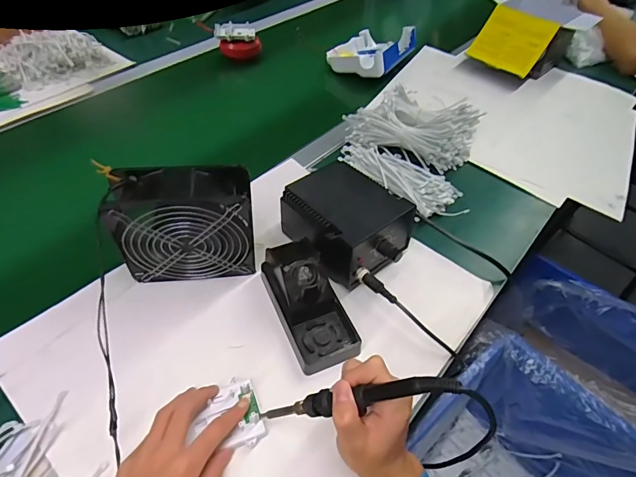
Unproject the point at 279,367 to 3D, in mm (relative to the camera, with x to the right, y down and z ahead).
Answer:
(-43, 145, 463)

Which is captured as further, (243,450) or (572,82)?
(572,82)

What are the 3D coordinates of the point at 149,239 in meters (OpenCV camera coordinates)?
(-0.183, 0.001, 0.449)

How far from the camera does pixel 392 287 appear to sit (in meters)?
0.534

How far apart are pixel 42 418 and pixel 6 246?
0.297 meters

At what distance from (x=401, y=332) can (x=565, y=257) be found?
1.251m

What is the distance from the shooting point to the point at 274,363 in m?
0.467

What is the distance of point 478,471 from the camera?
2.560 ft

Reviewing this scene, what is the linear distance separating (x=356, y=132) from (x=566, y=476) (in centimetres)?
69.6

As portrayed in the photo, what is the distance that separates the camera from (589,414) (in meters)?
0.604

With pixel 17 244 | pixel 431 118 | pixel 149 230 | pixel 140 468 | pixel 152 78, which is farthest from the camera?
pixel 152 78

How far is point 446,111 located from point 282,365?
50.2 centimetres

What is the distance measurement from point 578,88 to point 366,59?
458 mm

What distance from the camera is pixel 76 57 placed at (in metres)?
0.798

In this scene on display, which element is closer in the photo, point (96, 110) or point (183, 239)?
point (183, 239)

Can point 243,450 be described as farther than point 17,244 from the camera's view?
No

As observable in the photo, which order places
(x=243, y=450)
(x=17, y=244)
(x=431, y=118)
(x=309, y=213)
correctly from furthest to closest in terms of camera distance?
(x=431, y=118)
(x=17, y=244)
(x=309, y=213)
(x=243, y=450)

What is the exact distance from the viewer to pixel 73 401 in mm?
419

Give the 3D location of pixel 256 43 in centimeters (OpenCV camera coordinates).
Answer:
(-13.0, -41.6, 87.9)

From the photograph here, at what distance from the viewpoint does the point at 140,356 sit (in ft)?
1.505

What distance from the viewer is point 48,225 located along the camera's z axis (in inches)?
24.57

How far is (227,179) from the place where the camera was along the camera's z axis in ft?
1.527

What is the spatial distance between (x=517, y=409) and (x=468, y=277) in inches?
11.92
